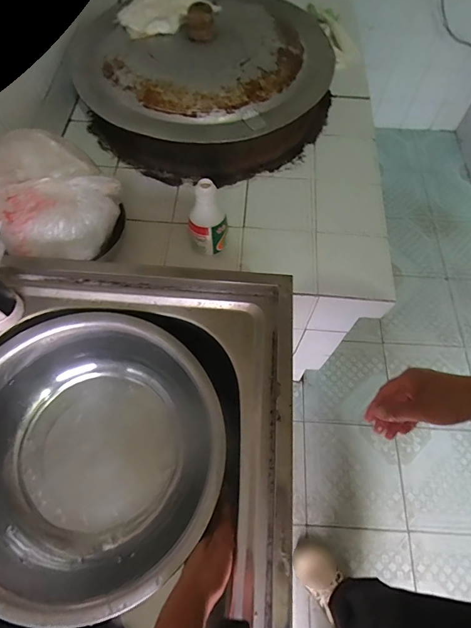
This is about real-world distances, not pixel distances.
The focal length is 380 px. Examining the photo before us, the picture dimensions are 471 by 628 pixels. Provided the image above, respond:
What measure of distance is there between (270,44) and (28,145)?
614 mm

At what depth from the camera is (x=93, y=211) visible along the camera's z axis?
63.1 centimetres

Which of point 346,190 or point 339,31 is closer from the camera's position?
point 346,190

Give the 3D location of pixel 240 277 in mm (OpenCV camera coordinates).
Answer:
(7, -55, 564)

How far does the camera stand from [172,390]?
1.848ft

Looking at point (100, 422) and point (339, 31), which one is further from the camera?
point (339, 31)

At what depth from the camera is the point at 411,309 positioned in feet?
5.012

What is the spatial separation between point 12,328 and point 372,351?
4.138 ft

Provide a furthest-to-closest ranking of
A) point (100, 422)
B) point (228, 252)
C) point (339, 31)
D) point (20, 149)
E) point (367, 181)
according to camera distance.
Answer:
point (339, 31) > point (367, 181) > point (228, 252) > point (20, 149) > point (100, 422)

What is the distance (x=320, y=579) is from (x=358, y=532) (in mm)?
211

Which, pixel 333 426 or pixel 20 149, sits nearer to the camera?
pixel 20 149

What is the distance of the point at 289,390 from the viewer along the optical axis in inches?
18.62

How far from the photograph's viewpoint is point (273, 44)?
879 millimetres

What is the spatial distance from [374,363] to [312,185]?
823mm

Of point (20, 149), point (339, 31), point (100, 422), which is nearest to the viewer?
point (100, 422)

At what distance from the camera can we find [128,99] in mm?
827

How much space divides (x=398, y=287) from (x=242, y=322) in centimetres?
122.7

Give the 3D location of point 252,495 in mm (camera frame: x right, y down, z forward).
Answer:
(20, 215, 450)

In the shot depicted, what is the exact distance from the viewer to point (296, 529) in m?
1.157

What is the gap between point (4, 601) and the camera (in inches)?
16.34

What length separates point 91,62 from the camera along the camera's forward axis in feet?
2.964

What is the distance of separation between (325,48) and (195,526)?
3.461 ft

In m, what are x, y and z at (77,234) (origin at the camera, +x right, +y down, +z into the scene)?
(-0.259, -0.131, 0.617)
